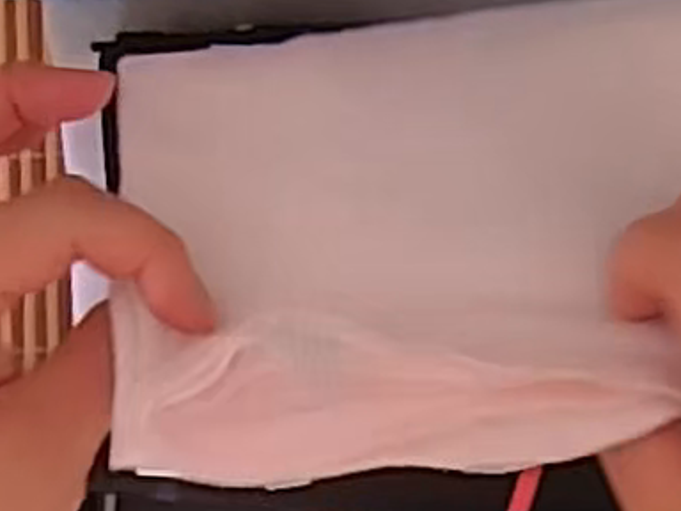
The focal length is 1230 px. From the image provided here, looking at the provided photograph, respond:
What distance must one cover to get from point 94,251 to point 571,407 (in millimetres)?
104

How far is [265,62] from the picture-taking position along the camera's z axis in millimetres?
289

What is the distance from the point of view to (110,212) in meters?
0.264

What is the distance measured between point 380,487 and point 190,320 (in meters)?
0.213

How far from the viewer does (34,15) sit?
462 mm

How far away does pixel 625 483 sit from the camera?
26.2 centimetres

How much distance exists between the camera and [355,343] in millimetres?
257

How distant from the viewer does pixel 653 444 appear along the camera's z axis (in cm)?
25.6

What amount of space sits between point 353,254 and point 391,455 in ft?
0.140

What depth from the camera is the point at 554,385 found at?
0.252 meters

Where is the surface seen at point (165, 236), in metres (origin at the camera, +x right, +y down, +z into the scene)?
(-0.038, -0.004, 0.269)

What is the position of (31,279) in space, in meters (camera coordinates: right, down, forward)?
(-0.065, 0.005, 0.258)

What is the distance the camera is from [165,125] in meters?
0.289

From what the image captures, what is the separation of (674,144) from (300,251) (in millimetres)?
85

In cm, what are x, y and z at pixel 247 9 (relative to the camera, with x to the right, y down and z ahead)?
(-3.3, -8.6, 42.2)

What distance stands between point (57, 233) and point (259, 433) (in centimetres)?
6.0

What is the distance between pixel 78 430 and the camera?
260 mm

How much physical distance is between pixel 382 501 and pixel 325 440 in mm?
215
